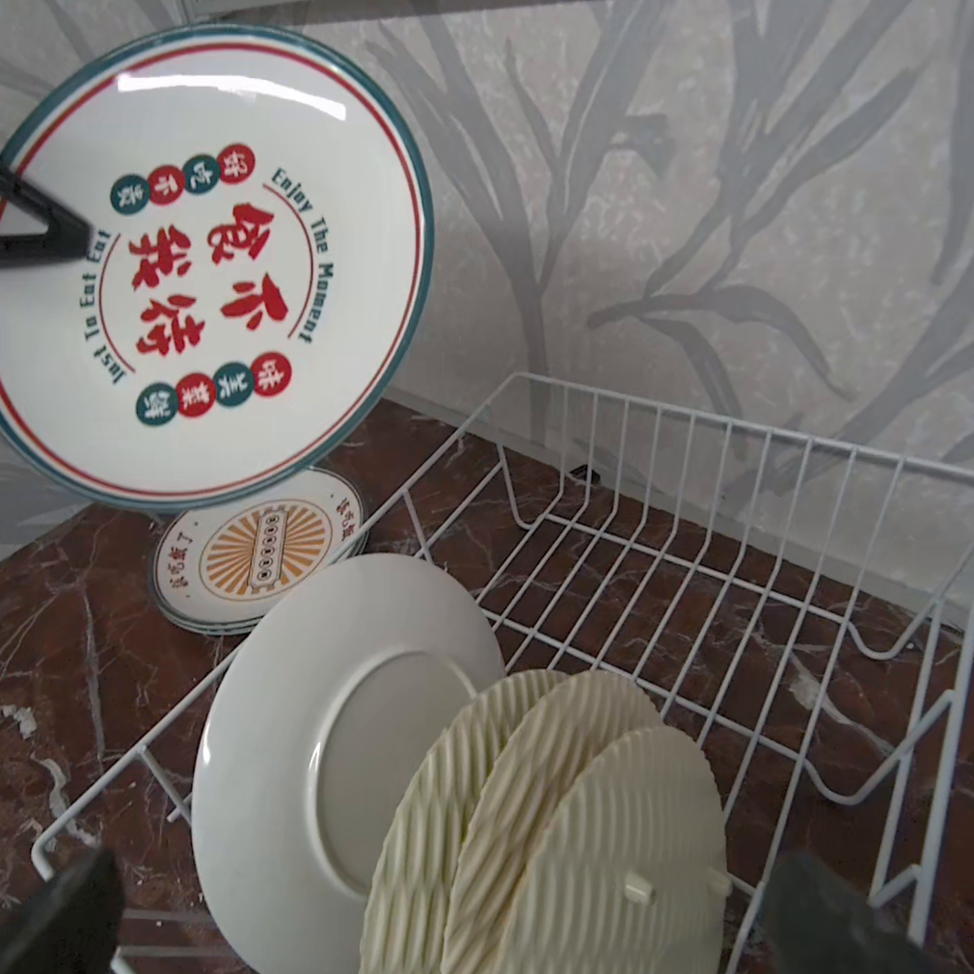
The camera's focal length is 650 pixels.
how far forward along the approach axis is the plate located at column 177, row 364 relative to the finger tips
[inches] 8.2 in
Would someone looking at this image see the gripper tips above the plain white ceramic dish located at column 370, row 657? No
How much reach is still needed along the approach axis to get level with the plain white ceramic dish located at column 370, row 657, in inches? 7.6 in
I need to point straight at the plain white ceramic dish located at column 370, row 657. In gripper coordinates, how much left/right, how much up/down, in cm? Left by 3.4 cm, down by 11.6 cm
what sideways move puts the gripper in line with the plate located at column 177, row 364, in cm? Left by 11.1 cm
